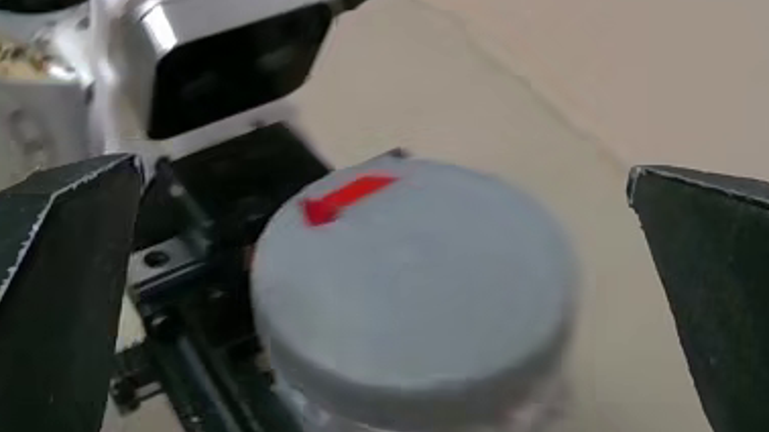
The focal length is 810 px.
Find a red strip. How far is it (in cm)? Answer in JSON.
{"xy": [324, 210], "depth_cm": 13.8}
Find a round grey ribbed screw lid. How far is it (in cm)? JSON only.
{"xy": [413, 296], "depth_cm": 11.8}
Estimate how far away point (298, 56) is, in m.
0.175
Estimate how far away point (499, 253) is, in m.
0.122
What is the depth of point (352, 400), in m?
0.113
